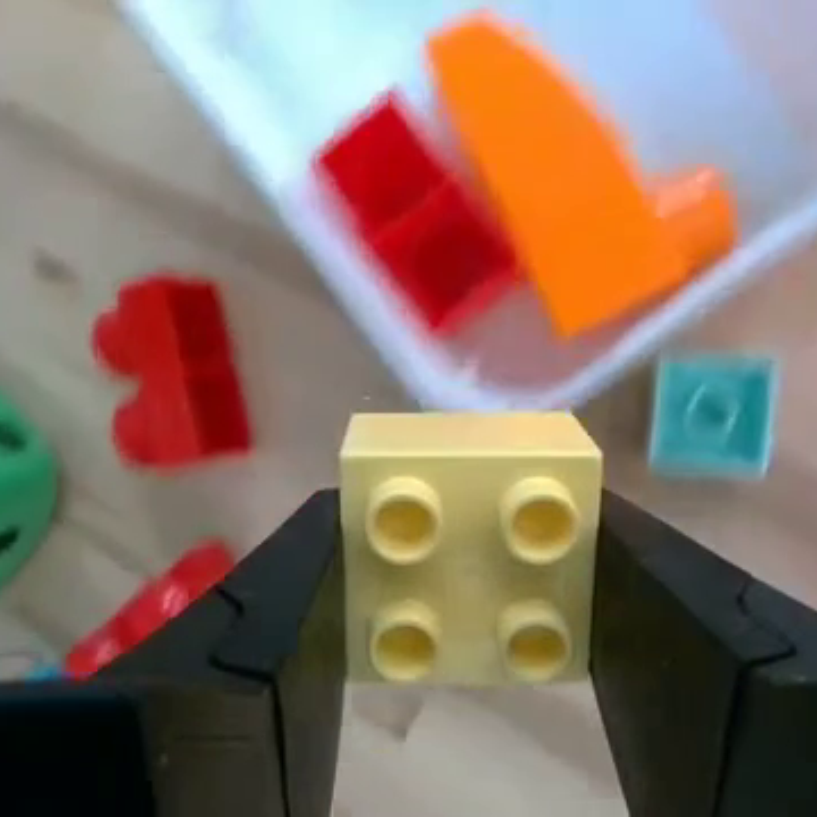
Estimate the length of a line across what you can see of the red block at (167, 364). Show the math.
True size ≈ 6.0 cm
Endpoints: (148, 277), (188, 461)
Size in the image = √((188 − 148)² + (461 − 277)²) = 188 px
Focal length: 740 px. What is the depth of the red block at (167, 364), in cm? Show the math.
Depth = focal length × true size / size in the image = 740 × 6.0 / 188 = 23.6 cm
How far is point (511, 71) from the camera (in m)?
0.207
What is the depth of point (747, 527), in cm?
22.8
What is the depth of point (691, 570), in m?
0.078
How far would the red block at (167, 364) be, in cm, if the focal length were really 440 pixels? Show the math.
Depth = focal length × true size / size in the image = 440 × 6.0 / 188 = 14.0 cm
